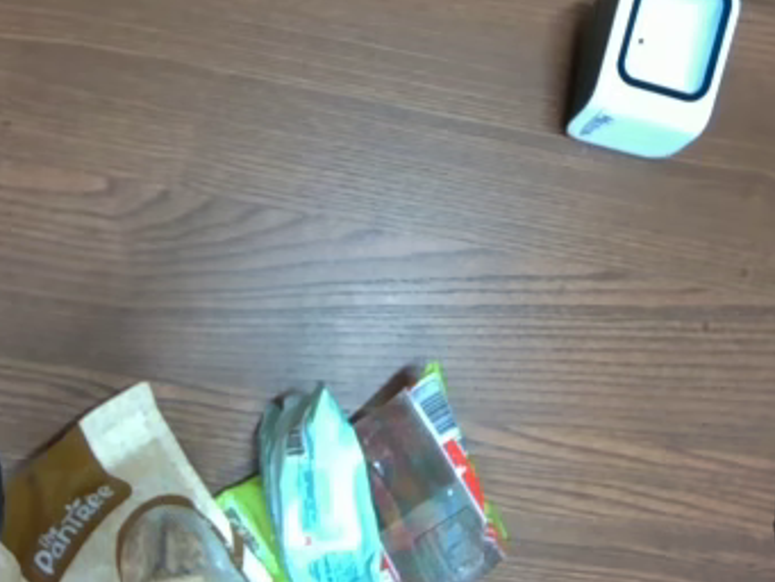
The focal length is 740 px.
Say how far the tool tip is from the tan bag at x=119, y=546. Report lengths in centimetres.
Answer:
36.9 cm
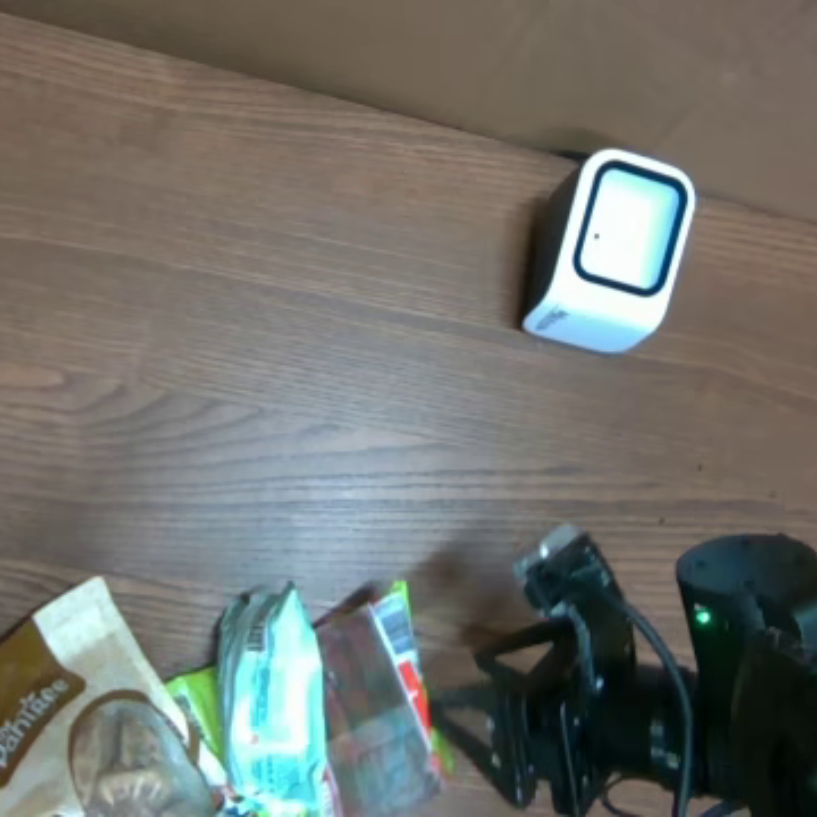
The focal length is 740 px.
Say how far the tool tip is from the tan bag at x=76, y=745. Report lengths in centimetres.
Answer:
37.4 cm
